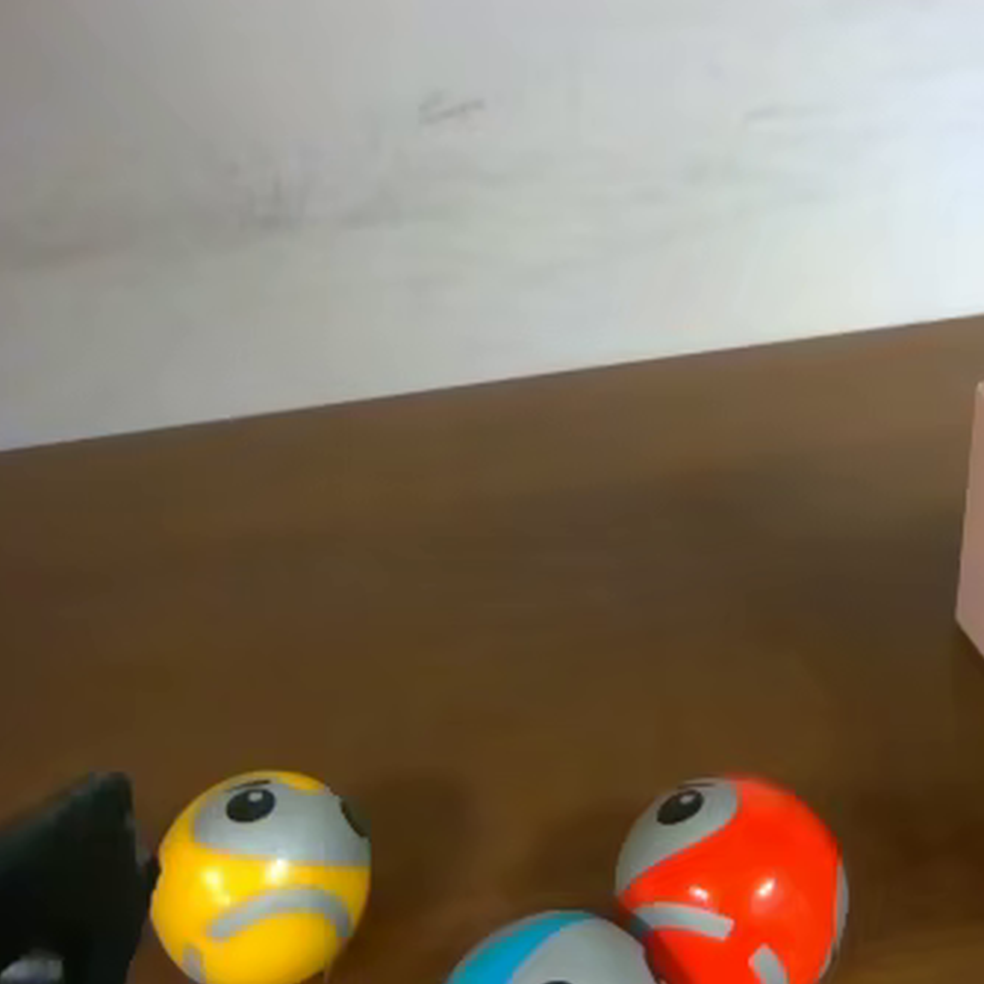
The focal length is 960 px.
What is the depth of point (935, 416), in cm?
52.2
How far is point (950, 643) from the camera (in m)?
0.364
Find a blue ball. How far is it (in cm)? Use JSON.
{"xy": [558, 961], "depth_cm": 20.4}
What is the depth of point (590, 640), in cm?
39.2
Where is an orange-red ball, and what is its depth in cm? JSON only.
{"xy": [729, 876], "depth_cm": 22.4}
